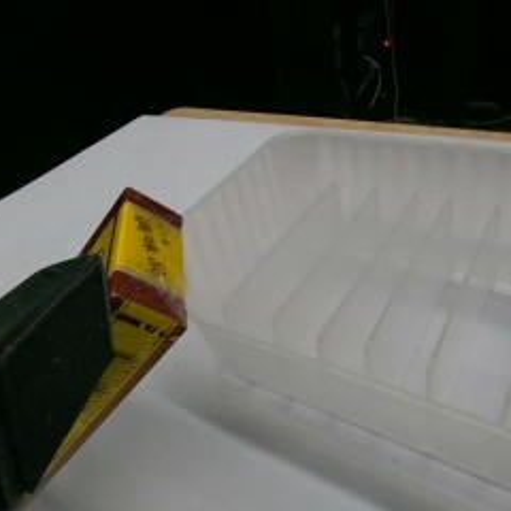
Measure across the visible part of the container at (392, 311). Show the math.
True size: about 16.4 cm
Edge pixels: (443, 461), (468, 140)
Apparent size = sqrt((468 - 443)^2 + (461 - 140)^2) = 322 px
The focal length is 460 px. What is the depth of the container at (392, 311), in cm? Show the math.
Distance from the camera = focal length * true size / apparent size = 460 * 16.4 / 322 = 23.4 cm
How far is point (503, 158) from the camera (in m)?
0.246
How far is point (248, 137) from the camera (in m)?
0.534
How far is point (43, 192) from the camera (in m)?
0.510
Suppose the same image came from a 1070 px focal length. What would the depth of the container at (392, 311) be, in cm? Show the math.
Distance from the camera = focal length * true size / apparent size = 1070 * 16.4 / 322 = 54.5 cm
